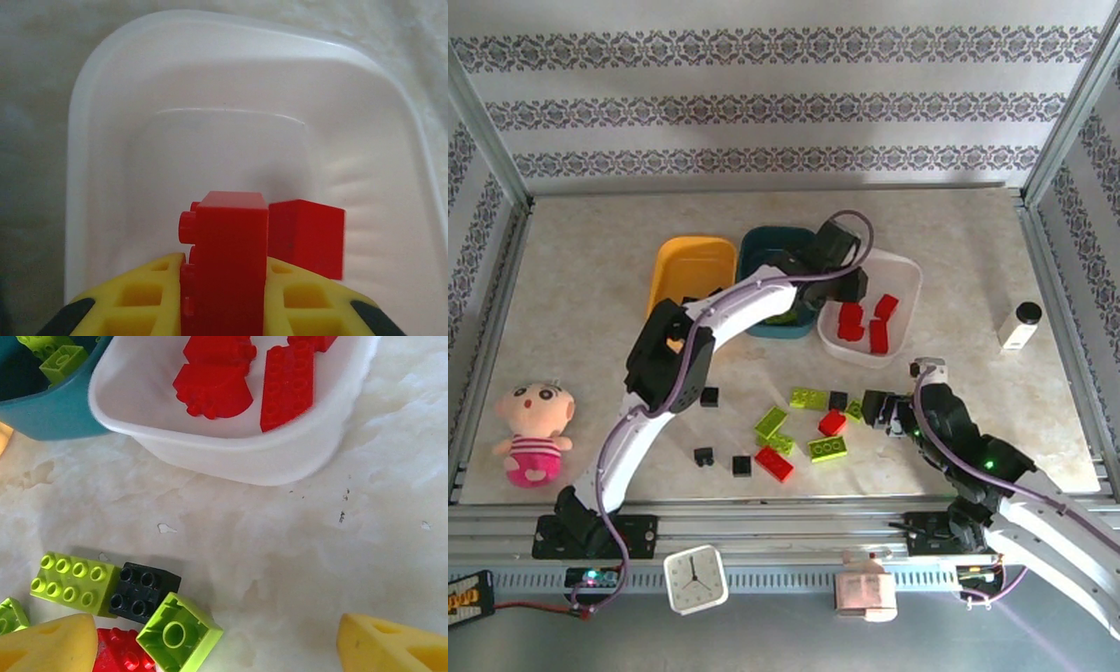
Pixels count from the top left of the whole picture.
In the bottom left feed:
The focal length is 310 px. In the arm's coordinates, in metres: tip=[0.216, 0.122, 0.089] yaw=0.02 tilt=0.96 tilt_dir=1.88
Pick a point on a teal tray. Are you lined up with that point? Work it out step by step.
Teal tray: pixel (33, 413)
Where the gripper would land, going straight down: (276, 642)
Offset right in the image: about -0.162 m
Offset up in the image: about 0.165 m
Image right, in the arm's axes = (cos(yaw), sin(yaw)) = (cos(0.02), sin(0.02)) = (1.000, 0.020)
Image up, in the arm's axes = (-sin(yaw), cos(yaw)) = (-0.020, 1.000)
Move = offset right * image right + offset up * image up = -0.162 * (1.000, 0.020) + 0.165 * (-0.020, 1.000) = (-0.165, 0.162) m
New position = tip + move = (0.216, 0.122) + (-0.165, 0.162) = (0.051, 0.284) m
Distance to move = sqrt((-0.165)^2 + 0.162^2) = 0.231 m
Lined up (within 0.02 m)? 0.231 >= 0.02, so no
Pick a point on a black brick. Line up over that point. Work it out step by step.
Black brick: pixel (144, 592)
Where the gripper would land, going straight down: (276, 642)
Offset right in the image: about -0.069 m
Offset up in the image: about 0.028 m
Image right, in the arm's axes = (cos(yaw), sin(yaw)) = (cos(0.02), sin(0.02)) = (1.000, 0.020)
Image up, in the arm's axes = (-sin(yaw), cos(yaw)) = (-0.020, 1.000)
Move = offset right * image right + offset up * image up = -0.069 * (1.000, 0.020) + 0.028 * (-0.020, 1.000) = (-0.070, 0.027) m
New position = tip + move = (0.216, 0.122) + (-0.070, 0.027) = (0.146, 0.149) m
Distance to move = sqrt((-0.070)^2 + 0.027^2) = 0.075 m
Lined up to begin with (within 0.02 m)? 0.075 >= 0.02, so no
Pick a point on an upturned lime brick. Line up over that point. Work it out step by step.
Upturned lime brick: pixel (178, 635)
Where the gripper would land, going straight down: (276, 642)
Offset right in the image: about -0.048 m
Offset up in the image: about 0.004 m
Image right, in the arm's axes = (cos(yaw), sin(yaw)) = (cos(0.02), sin(0.02)) = (1.000, 0.020)
Image up, in the arm's axes = (-sin(yaw), cos(yaw)) = (-0.020, 1.000)
Move = offset right * image right + offset up * image up = -0.048 * (1.000, 0.020) + 0.004 * (-0.020, 1.000) = (-0.048, 0.003) m
New position = tip + move = (0.216, 0.122) + (-0.048, 0.003) = (0.168, 0.125) m
Distance to move = sqrt((-0.048)^2 + 0.003^2) = 0.048 m
Lined up to begin with (within 0.02 m)? 0.048 >= 0.02, so no
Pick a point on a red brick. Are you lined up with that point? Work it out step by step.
Red brick: pixel (120, 663)
Where the gripper would land, going straight down: (276, 642)
Offset right in the image: about -0.075 m
Offset up in the image: about -0.009 m
Image right, in the arm's axes = (cos(yaw), sin(yaw)) = (cos(0.02), sin(0.02)) = (1.000, 0.020)
Image up, in the arm's axes = (-sin(yaw), cos(yaw)) = (-0.020, 1.000)
Move = offset right * image right + offset up * image up = -0.075 * (1.000, 0.020) + (-0.009) * (-0.020, 1.000) = (-0.075, -0.010) m
New position = tip + move = (0.216, 0.122) + (-0.075, -0.010) = (0.141, 0.112) m
Distance to move = sqrt((-0.075)^2 + (-0.010)^2) = 0.076 m
Lined up (within 0.02 m)? 0.076 >= 0.02, so no
